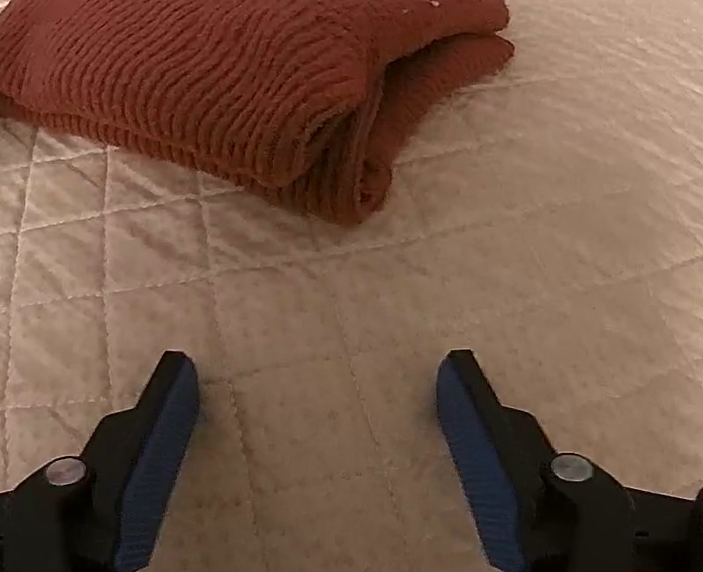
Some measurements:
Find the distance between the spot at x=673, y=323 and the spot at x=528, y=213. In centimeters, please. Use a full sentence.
Going straight from the spot at x=673, y=323 to the spot at x=528, y=213 covers 5.5 cm.
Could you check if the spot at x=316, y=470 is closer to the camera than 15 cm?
yes
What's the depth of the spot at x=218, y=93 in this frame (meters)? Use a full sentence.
Along the camera's viewing axis, the spot at x=218, y=93 is 0.130 m out.
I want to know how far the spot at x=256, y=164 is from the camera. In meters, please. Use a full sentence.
The spot at x=256, y=164 sits 0.133 m from the camera.
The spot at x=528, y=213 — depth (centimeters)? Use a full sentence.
Looking through the camera, the spot at x=528, y=213 is about 15.6 cm away.
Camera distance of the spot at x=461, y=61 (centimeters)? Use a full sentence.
The spot at x=461, y=61 has a depth from the camera of 17.7 cm.
